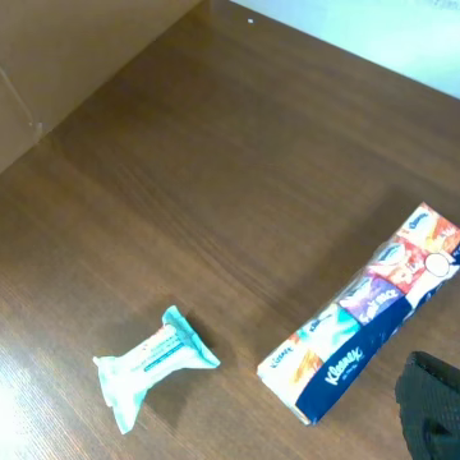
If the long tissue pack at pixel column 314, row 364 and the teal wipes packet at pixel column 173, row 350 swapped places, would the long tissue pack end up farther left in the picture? yes
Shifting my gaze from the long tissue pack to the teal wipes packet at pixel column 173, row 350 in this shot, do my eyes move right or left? left
